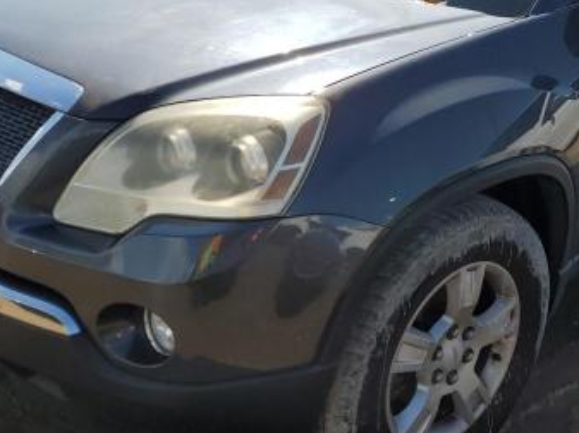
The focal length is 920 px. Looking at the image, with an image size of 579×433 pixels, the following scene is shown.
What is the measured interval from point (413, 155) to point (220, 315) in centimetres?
54

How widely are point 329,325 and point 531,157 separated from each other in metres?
0.73

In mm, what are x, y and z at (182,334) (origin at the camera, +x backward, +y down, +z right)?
(-1913, 238, -214)

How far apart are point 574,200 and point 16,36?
1547 mm

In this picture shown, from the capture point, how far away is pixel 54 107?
2051mm

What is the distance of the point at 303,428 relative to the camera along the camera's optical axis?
2089 mm

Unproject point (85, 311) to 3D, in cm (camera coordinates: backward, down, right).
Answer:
(-198, 20, -42)

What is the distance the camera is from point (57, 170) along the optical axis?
2.01 m

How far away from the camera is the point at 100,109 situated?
200 cm

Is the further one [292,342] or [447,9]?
[447,9]

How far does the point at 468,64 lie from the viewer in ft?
7.22

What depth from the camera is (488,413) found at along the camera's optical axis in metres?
2.54

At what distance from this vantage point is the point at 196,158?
1945 millimetres

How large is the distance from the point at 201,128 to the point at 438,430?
1.07 meters

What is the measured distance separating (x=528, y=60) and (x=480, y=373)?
0.86 m

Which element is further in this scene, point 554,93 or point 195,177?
point 554,93

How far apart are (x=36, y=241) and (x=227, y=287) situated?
440 millimetres

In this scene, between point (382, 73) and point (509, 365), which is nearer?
point (382, 73)

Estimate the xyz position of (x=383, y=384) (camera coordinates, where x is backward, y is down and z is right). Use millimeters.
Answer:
(-2151, 389, 221)

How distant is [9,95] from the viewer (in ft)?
7.10

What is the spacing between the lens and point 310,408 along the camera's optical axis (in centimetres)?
205
